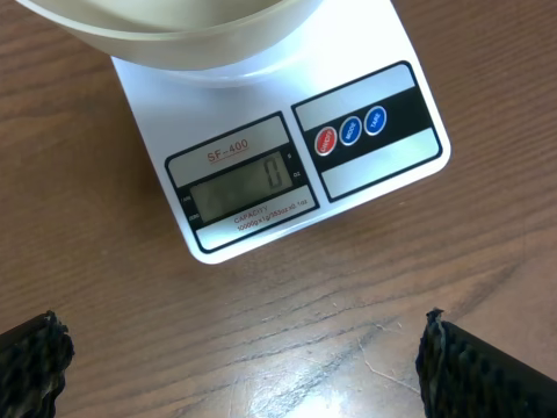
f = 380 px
1. If the end effector should aim straight at the scale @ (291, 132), what in-plane move is needed?
(a) 2.4 cm right, 2.1 cm down
(b) 2.4 cm left, 2.1 cm down
(c) 2.4 cm left, 2.1 cm up
(d) 2.4 cm right, 2.1 cm up
d
2. What advance is still needed to bring the fingertips level with the scale?
(a) 7.2 cm
(b) 12.5 cm
b
